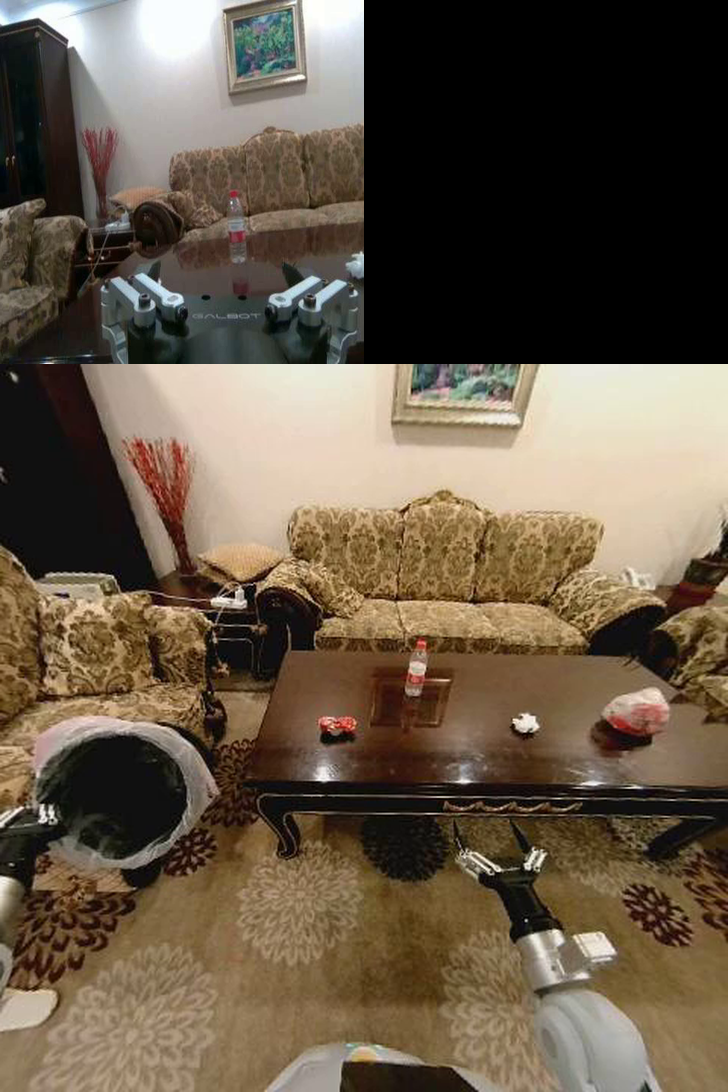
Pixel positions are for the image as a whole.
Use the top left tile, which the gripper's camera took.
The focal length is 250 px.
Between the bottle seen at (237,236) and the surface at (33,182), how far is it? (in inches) 95.8 inches
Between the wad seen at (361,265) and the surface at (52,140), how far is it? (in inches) 105.7 inches
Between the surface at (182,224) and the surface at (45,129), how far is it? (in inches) 64.8 inches
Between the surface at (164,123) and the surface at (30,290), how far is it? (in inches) 70.2 inches
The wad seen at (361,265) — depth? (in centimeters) 60.3 centimeters
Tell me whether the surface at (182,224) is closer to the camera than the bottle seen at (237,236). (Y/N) N
